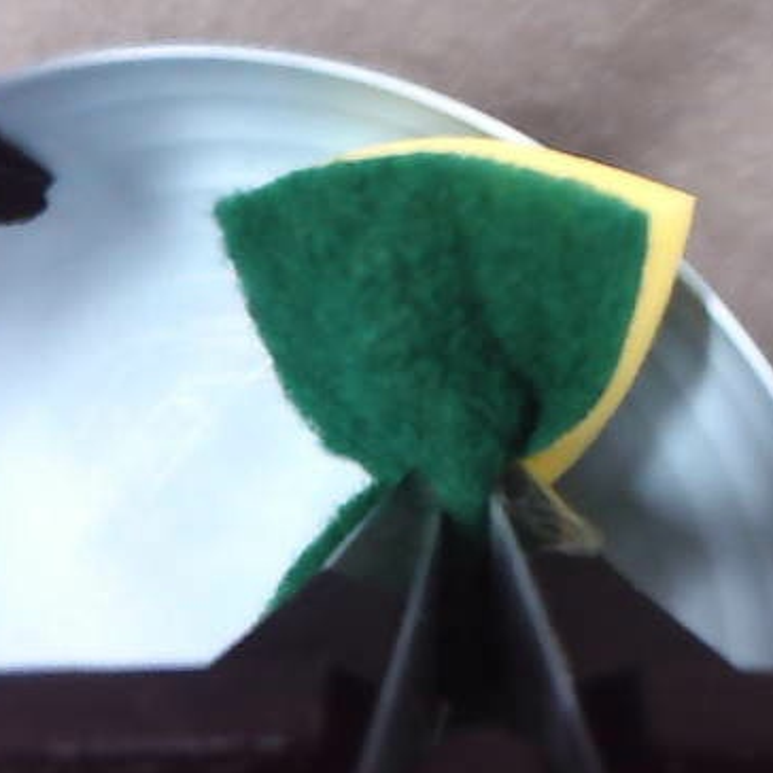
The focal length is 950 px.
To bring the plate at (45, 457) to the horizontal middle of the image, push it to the right.
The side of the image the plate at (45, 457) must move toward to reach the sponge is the right.
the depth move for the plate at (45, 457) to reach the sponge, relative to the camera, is closer
